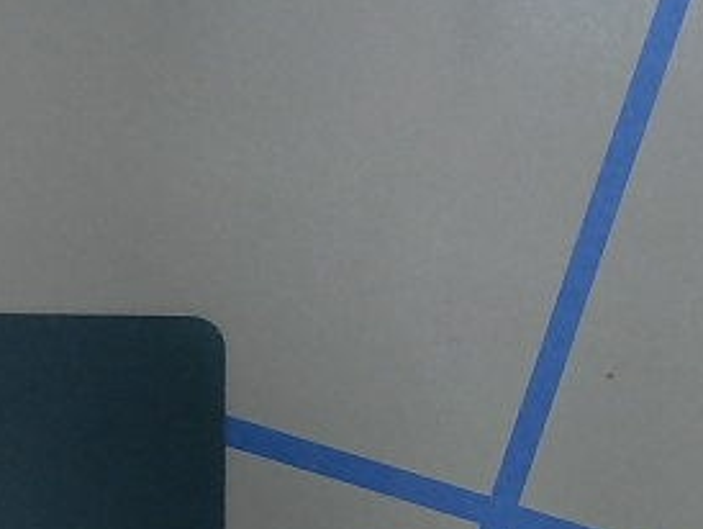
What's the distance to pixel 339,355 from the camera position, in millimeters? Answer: about 419 millimeters
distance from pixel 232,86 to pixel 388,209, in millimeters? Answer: about 70 millimeters
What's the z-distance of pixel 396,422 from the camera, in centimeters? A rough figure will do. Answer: about 42 centimeters
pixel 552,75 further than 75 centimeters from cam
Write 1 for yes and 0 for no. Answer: 0
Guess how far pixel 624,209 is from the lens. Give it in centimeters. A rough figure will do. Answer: about 42 centimeters
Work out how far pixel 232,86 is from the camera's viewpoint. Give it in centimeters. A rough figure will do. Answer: about 42 centimeters
